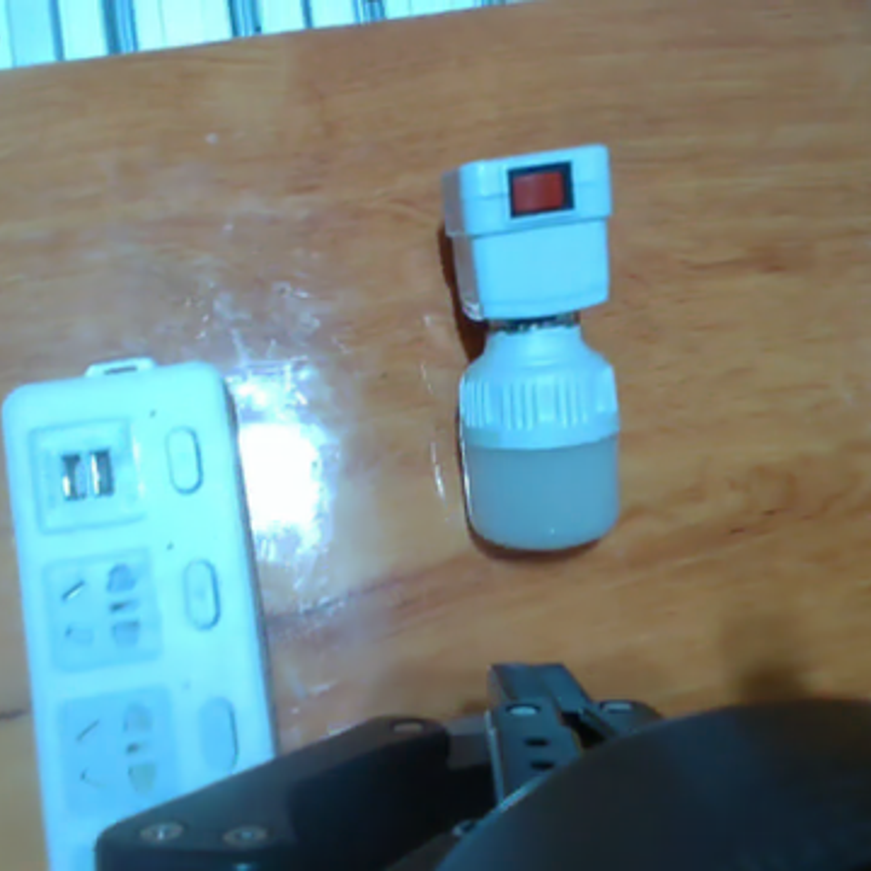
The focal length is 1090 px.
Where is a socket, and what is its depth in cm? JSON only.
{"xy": [105, 620], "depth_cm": 33.5}
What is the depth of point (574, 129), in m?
0.40
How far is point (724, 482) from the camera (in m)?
0.38
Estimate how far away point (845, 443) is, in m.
0.38
